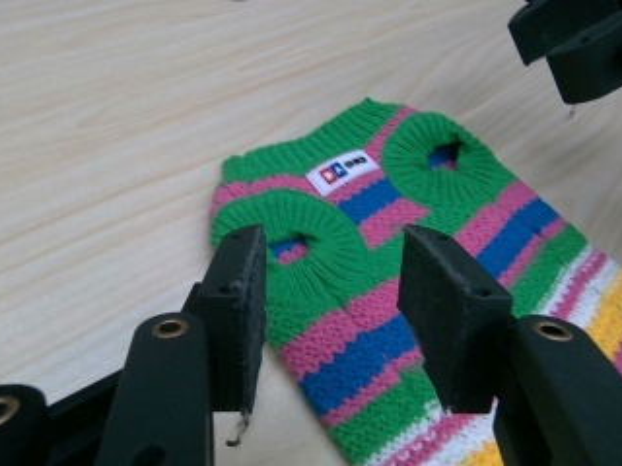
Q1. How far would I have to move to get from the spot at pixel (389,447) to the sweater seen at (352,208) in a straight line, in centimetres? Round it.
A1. ~10 cm.

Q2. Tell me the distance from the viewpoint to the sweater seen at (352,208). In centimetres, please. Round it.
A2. ~20 cm.

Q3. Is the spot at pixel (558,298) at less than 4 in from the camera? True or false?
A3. False.

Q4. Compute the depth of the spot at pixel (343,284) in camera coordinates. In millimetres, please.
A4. ~169 mm.

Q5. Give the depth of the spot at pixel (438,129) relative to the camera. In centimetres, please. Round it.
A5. ~23 cm.

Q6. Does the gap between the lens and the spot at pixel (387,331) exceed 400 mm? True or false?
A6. False.

